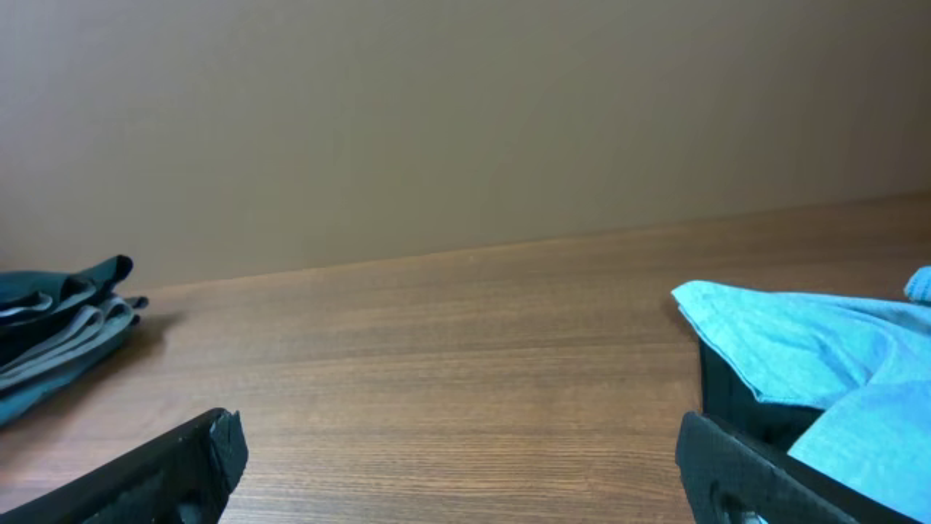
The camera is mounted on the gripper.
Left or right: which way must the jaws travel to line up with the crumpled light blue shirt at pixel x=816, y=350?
My answer: right.
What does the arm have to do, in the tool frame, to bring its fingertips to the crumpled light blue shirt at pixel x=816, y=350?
Move 25.3 cm to the right, 12.6 cm down and 20.7 cm forward.
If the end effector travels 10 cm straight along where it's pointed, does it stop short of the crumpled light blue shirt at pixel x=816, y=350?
Yes
